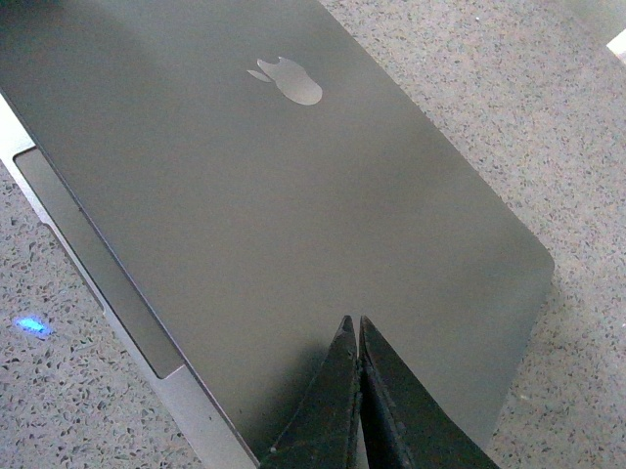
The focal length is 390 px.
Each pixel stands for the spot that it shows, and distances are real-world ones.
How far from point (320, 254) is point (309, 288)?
0.013 metres

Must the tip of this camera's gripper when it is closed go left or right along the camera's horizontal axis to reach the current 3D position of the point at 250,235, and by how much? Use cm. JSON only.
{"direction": "left", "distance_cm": 2.6}

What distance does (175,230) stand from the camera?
10.8 centimetres

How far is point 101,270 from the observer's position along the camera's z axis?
0.573 feet

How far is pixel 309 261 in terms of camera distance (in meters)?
0.120

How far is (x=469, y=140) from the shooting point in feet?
0.859

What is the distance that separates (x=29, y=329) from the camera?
170mm

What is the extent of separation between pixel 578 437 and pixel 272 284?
20.2 centimetres

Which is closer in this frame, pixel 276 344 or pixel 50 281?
pixel 276 344

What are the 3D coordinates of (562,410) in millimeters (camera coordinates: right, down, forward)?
(135, 93, 209)

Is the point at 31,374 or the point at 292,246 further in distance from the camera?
the point at 31,374

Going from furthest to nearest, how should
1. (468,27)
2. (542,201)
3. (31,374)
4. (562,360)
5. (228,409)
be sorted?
(468,27) > (542,201) > (562,360) > (31,374) > (228,409)

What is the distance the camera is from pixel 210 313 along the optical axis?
100 mm

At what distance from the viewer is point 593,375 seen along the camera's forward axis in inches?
8.65

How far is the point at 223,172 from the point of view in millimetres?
122

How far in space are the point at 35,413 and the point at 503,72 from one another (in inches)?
13.81

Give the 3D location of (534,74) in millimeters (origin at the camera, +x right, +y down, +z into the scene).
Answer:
(170, -127, 297)

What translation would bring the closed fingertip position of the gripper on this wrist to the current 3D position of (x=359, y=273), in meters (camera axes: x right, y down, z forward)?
(0.007, -0.011, 0.029)

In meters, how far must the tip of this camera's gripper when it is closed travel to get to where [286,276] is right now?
0.024

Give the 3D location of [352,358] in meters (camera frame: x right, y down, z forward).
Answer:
(0.008, 0.025, 0.081)

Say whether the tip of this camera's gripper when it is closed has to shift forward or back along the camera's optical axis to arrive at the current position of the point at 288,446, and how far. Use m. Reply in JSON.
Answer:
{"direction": "back", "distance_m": 0.040}

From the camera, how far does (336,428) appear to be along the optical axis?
0.064 meters

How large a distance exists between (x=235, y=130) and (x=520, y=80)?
25.7 centimetres

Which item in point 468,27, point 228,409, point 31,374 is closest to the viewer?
point 228,409

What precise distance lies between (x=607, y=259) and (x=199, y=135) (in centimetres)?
26.4

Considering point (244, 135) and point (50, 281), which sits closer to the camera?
point (244, 135)

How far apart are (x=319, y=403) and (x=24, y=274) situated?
6.76 inches
